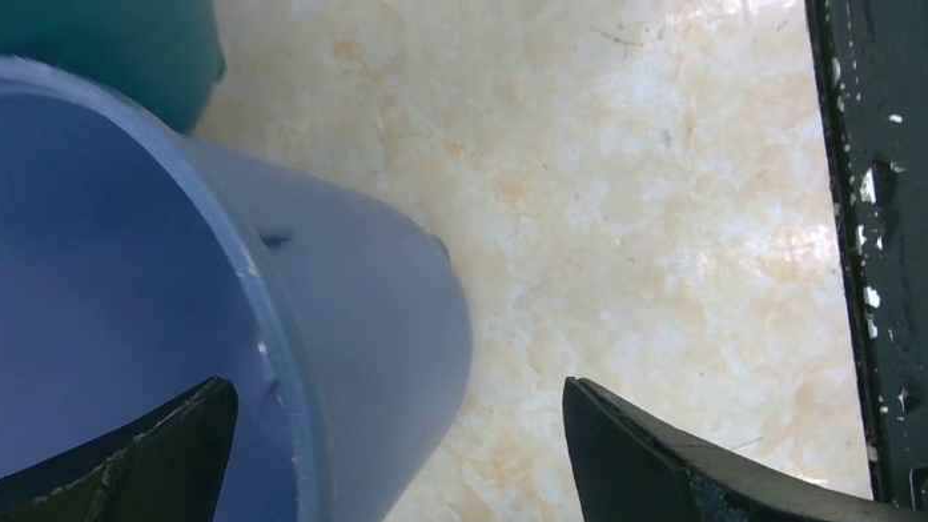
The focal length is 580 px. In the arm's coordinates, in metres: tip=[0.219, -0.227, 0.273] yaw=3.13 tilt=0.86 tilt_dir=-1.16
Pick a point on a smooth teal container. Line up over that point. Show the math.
Smooth teal container: at (139, 45)
Going straight down, the gripper lands at: (561, 311)
Offset right in the picture ≈ -0.161 m
Offset up in the picture ≈ 0.129 m
Picture right, in the arm's axes = (cos(yaw), sin(yaw)) = (cos(3.13), sin(3.13)) = (-1.000, 0.012)
Picture up, in the arm's axes = (-sin(yaw), cos(yaw)) = (-0.012, -1.000)
Move = offset right * picture right + offset up * picture up = -0.161 * (-1.000, 0.012) + 0.129 * (-0.012, -1.000) = (0.159, -0.131) m
Target = tip + move = (0.219, -0.227) + (0.159, -0.131) = (0.378, -0.358) m
Length of the move = sqrt(0.159^2 + (-0.131)^2) = 0.206 m
Already lined up (within 0.02 m)? 0.206 >= 0.02, so no
